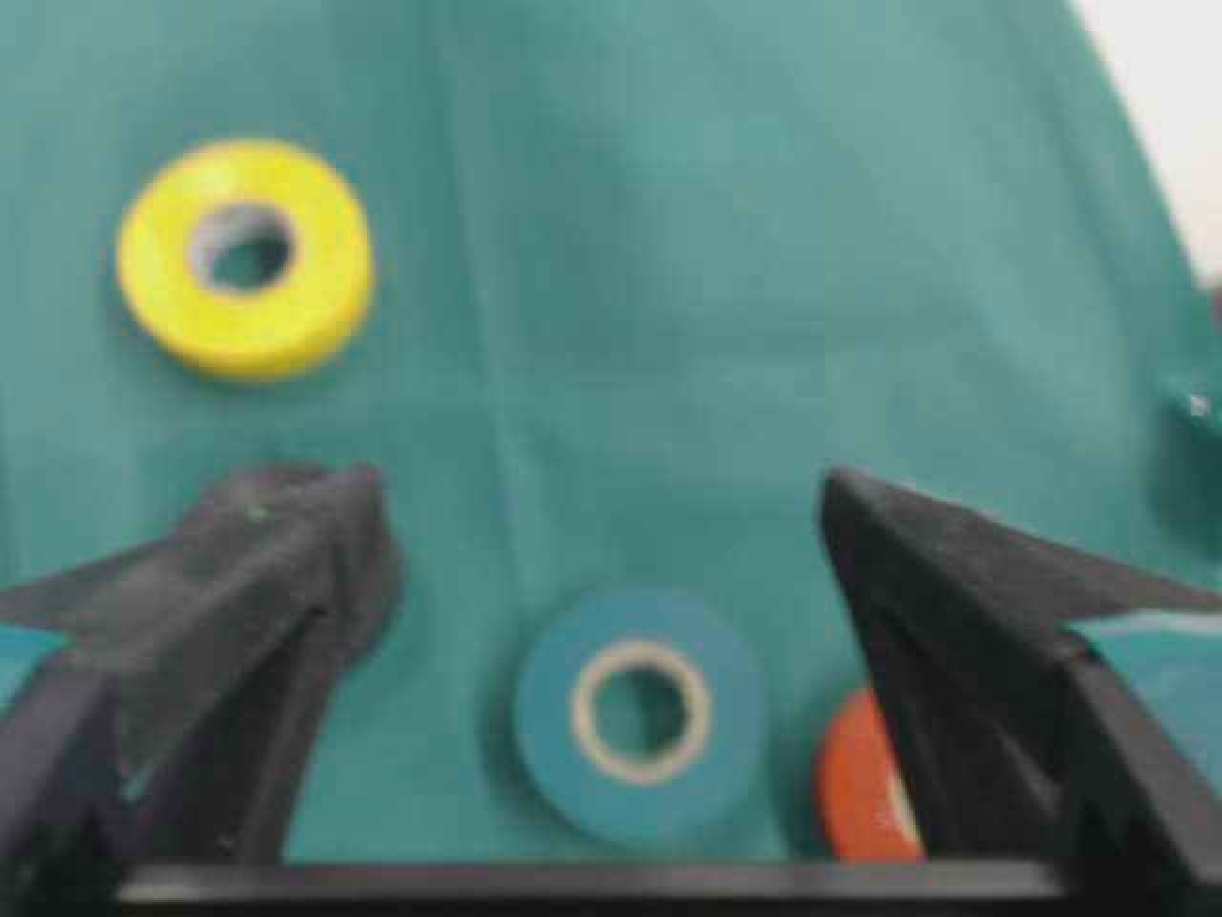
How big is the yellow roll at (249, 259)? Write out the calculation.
True size ≈ 8.0 cm
Edge pixels: (163, 173), (339, 348)
Size in the image = sqrt((339 - 163)^2 + (348 - 173)^2) = 248 px
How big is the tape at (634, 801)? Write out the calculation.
True size ≈ 7.0 cm
Edge pixels: (552, 628), (730, 806)
Size in the image = sqrt((730 - 552)^2 + (806 - 628)^2) = 252 px
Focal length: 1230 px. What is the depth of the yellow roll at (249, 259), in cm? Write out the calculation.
Depth = focal length * true size / size in the image = 1230 * 8.0 / 248 = 39.7 cm
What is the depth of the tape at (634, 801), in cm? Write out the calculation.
Depth = focal length * true size / size in the image = 1230 * 7.0 / 252 = 34.2 cm
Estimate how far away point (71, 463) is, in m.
0.379
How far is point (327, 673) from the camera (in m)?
0.143
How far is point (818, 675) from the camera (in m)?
0.372
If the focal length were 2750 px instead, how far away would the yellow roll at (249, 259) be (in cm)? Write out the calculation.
Depth = focal length * true size / size in the image = 2750 * 8.0 / 248 = 88.7 cm
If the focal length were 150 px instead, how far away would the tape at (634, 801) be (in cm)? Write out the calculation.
Depth = focal length * true size / size in the image = 150 * 7.0 / 252 = 4.2 cm
